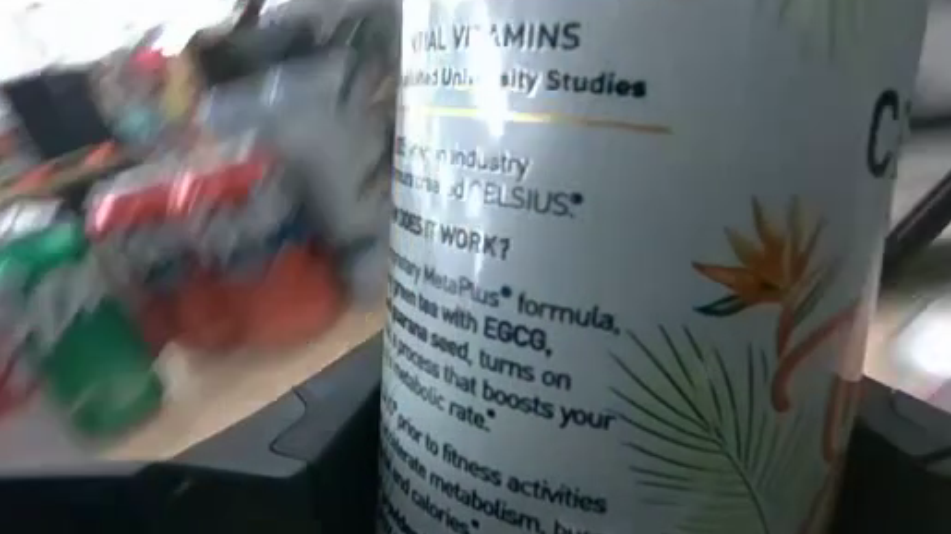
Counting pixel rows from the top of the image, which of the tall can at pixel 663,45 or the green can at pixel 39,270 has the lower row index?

the tall can

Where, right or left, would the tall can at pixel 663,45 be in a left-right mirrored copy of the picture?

left

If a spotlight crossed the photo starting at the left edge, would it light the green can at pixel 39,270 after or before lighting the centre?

before

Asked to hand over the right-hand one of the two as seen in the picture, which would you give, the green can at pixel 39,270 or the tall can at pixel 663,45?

the tall can

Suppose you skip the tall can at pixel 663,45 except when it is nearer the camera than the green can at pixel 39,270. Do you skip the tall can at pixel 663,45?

no

